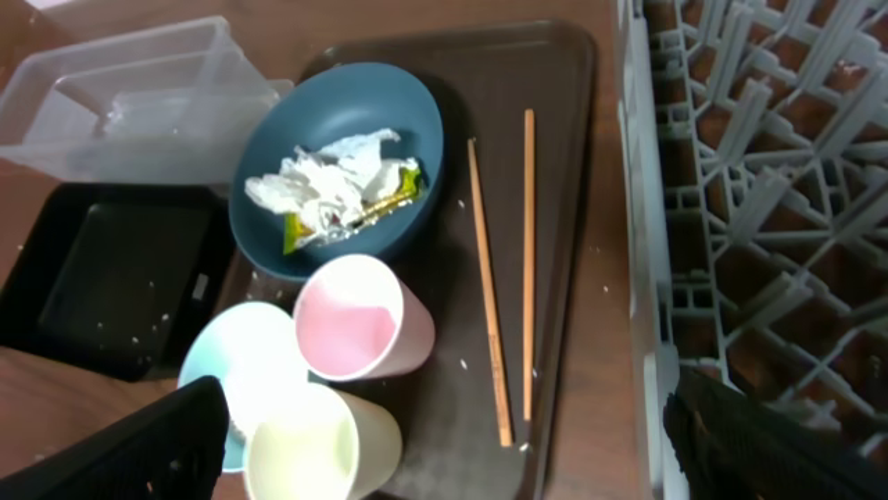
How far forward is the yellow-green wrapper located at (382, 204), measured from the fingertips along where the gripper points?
Still 280 millimetres.
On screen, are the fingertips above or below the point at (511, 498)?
In the 2D image, the fingertips are above the point at (511, 498).
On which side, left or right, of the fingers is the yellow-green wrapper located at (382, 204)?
Should be left.
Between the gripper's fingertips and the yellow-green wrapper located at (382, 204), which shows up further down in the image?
The gripper's fingertips are further down in the image.
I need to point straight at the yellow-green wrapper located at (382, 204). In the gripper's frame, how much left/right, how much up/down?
Shift 49 millimetres left and 51 millimetres down.
